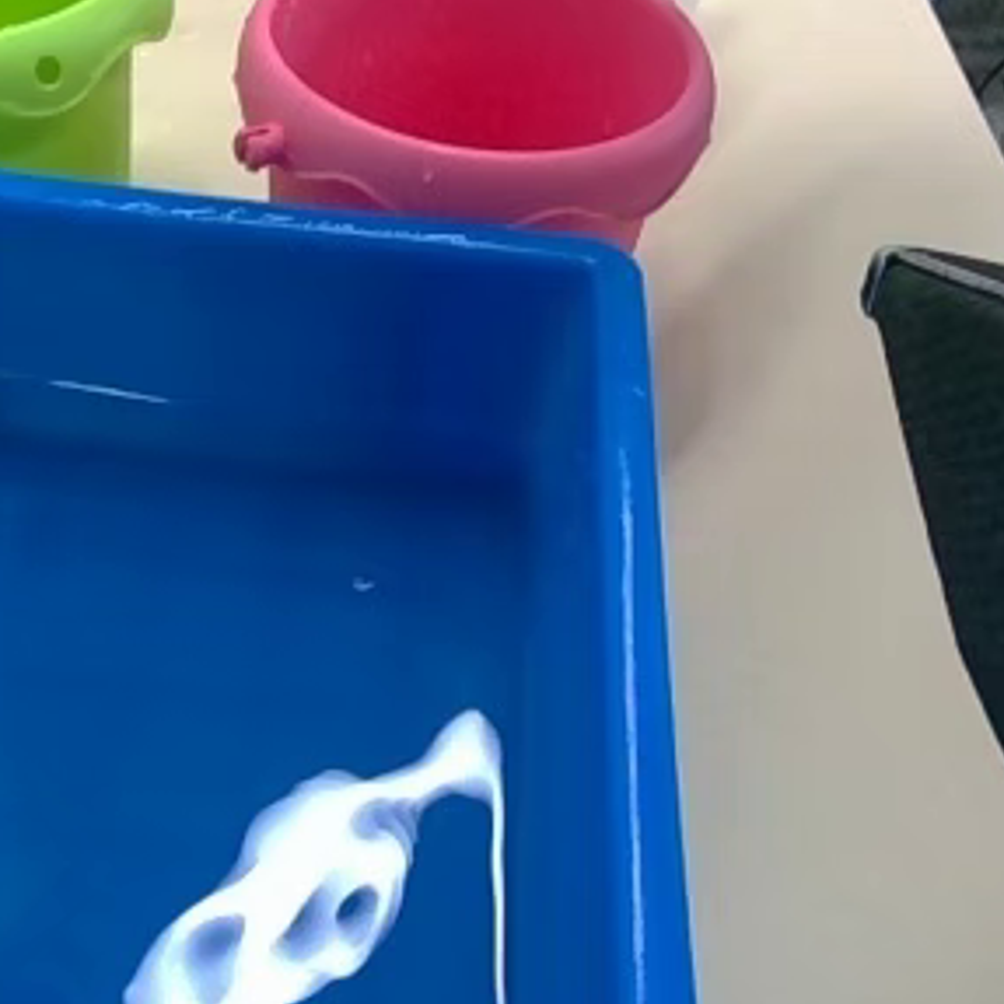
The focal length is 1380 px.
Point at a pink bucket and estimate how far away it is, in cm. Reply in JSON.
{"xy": [453, 75], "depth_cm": 38.8}
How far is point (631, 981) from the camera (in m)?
0.176
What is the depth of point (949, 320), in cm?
9.0
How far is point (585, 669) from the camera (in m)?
0.224
